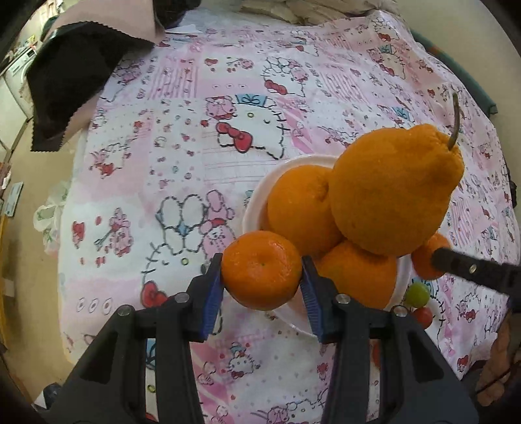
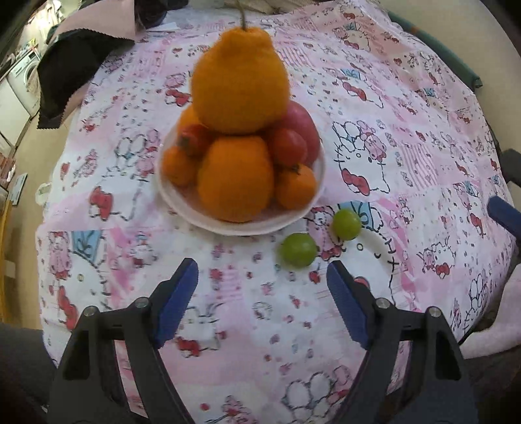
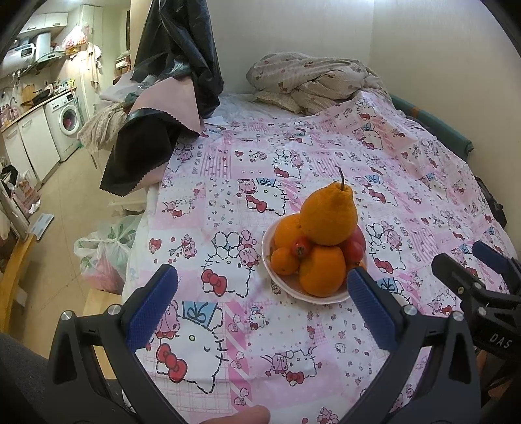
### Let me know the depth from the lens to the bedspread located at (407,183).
about 55.9 centimeters

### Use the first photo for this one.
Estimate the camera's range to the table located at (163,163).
about 21.0 centimeters

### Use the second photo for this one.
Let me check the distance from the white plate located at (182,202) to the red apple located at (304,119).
about 14.7 centimeters

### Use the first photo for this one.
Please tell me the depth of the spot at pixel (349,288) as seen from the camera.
about 12.5 centimeters

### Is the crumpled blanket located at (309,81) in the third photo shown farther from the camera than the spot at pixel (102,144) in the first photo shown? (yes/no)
yes

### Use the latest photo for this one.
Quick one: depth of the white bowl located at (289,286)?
about 28.8 centimeters

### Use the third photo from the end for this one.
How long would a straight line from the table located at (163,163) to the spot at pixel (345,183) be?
about 19.5 centimeters

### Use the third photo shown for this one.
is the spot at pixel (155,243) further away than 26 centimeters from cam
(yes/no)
yes

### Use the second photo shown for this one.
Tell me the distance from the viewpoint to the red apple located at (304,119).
about 18.2 centimeters

